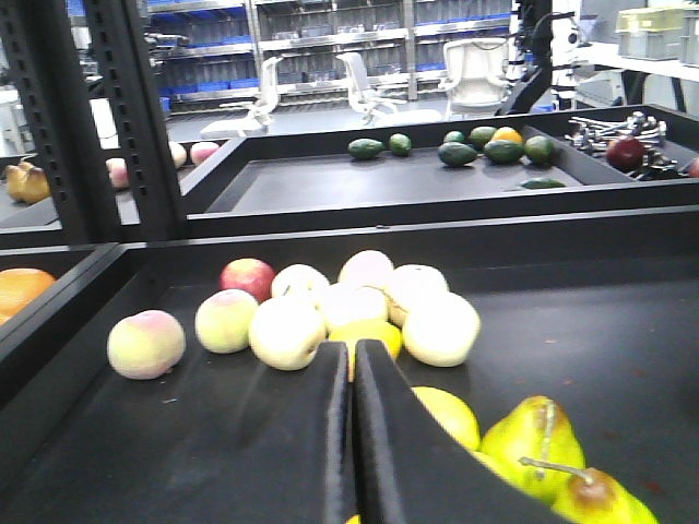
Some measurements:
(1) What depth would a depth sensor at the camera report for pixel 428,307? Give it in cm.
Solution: Approximately 58.8 cm
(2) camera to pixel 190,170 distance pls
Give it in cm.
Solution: Approximately 157.8 cm
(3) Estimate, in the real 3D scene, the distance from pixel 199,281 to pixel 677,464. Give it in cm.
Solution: Approximately 66.2 cm
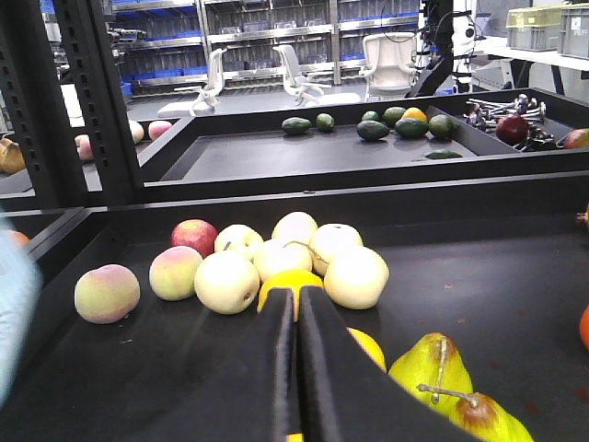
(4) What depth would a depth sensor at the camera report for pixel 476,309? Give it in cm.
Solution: Approximately 57.6 cm
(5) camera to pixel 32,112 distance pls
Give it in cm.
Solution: Approximately 81.6 cm
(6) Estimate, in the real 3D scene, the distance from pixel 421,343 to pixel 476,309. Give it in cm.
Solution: Approximately 19.4 cm
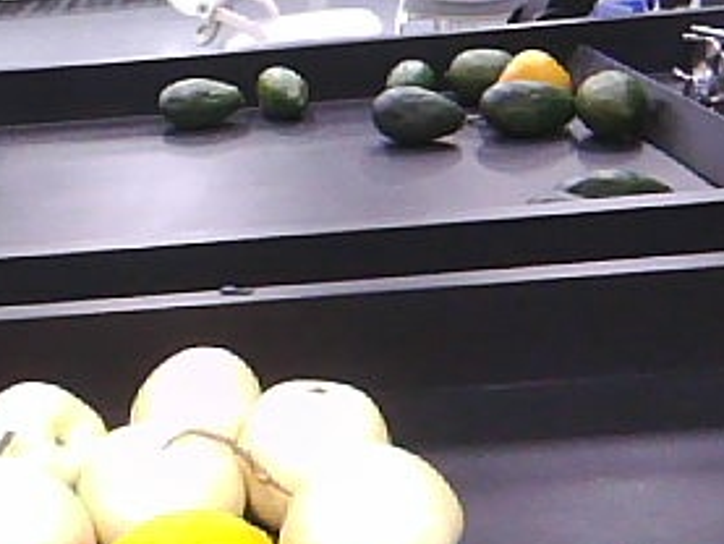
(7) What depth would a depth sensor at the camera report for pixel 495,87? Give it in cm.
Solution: Approximately 142.3 cm
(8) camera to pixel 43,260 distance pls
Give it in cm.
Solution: Approximately 89.0 cm
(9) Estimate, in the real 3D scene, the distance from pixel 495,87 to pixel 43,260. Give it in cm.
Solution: Approximately 67.0 cm
